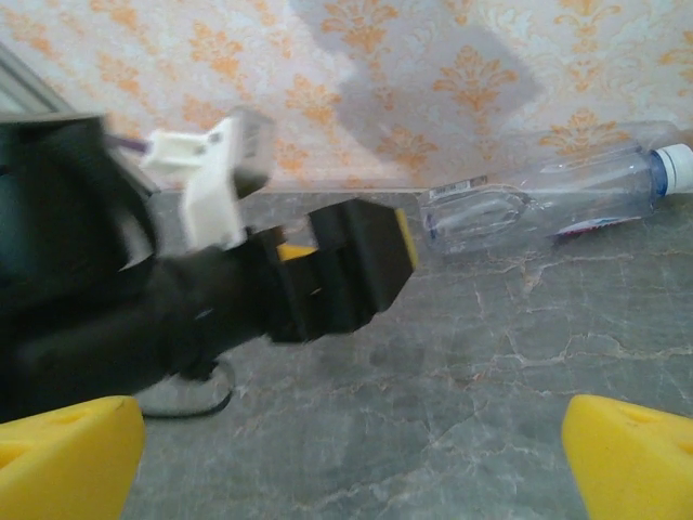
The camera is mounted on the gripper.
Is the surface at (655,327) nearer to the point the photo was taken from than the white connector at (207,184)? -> no
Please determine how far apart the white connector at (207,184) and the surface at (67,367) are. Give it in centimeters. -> They're about 11.0 centimeters apart.
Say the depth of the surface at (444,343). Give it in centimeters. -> 31.2 centimeters from the camera.
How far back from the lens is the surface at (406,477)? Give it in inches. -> Somewhere near 10.8 inches.
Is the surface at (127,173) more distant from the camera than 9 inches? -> no
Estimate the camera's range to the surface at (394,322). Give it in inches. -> Close to 13.3 inches.
